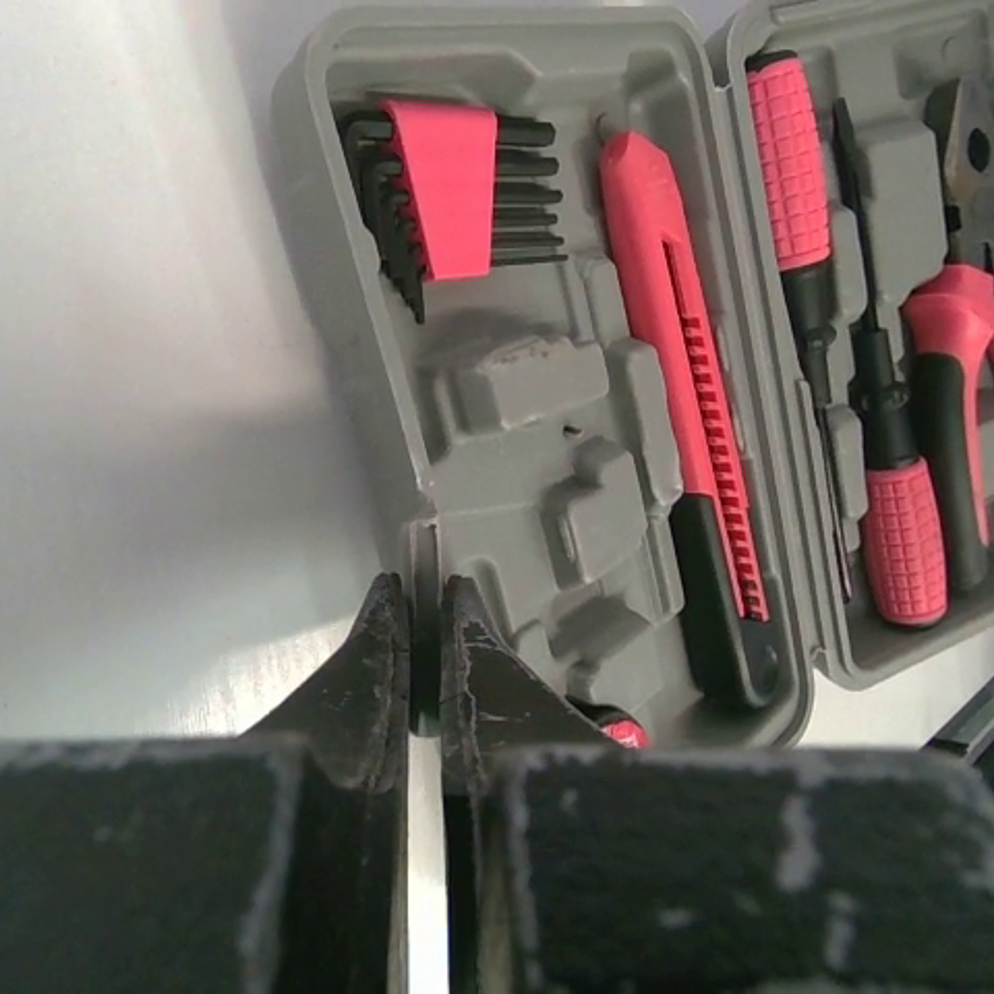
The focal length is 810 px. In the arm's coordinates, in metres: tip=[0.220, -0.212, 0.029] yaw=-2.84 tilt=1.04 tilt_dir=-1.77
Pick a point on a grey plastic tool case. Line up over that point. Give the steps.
Grey plastic tool case: pixel (510, 415)
Going straight down, the gripper lands at: (361, 587)
Offset right in the image ~ 0.022 m
Offset up in the image ~ 0.035 m
Image right, in the arm's axes = (cos(yaw), sin(yaw)) = (cos(-2.84), sin(-2.84)) = (-0.955, -0.297)
Image up, in the arm's axes = (-sin(yaw), cos(yaw)) = (0.297, -0.955)
Move = offset right * image right + offset up * image up = 0.022 * (-0.955, -0.297) + 0.035 * (0.297, -0.955) = (-0.011, -0.040) m
Target = tip + move = (0.220, -0.212) + (-0.011, -0.040) = (0.209, -0.252) m
Distance to move = sqrt((-0.011)**2 + (-0.040)**2) = 0.041 m
Already lined up (within 0.02 m)? 0.041 >= 0.02, so no
